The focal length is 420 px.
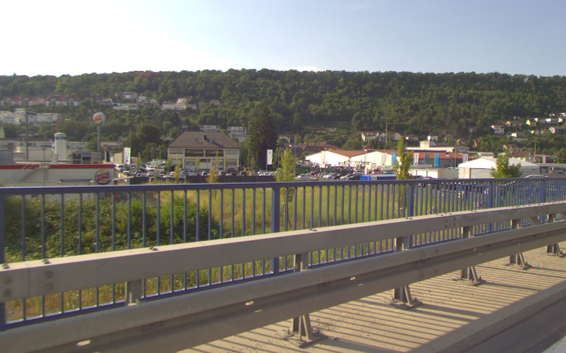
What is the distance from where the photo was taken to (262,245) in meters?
20.8

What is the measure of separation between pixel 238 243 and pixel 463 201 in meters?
16.0

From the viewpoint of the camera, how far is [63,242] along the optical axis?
23.2m

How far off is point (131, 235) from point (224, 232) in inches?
196

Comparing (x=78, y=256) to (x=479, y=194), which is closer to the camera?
(x=479, y=194)

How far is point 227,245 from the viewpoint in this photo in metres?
22.4

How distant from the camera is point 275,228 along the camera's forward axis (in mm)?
26907

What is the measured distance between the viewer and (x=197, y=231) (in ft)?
76.7

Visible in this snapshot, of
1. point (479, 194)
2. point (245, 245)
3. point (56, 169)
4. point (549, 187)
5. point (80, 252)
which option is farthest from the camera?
point (56, 169)

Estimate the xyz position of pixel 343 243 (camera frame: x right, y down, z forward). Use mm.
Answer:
(2578, 2712, 17840)

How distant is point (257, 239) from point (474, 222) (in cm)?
1687

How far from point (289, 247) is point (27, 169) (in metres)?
37.7

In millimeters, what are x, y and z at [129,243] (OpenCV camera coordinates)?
(-8007, 3365, 22671)

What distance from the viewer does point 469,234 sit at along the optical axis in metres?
7.11

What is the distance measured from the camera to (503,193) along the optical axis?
7.82 meters

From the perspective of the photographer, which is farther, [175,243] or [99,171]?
[99,171]

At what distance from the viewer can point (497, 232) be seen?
785 cm

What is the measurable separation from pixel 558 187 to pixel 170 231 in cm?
1846

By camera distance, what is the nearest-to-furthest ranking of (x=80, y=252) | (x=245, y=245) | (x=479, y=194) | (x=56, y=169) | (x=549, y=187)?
(x=479, y=194) < (x=549, y=187) < (x=245, y=245) < (x=80, y=252) < (x=56, y=169)

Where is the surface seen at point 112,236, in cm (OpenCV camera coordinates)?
(-923, 312, 2365)

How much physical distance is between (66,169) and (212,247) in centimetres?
3467

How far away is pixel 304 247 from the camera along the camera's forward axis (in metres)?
22.3

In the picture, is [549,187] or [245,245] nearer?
[549,187]
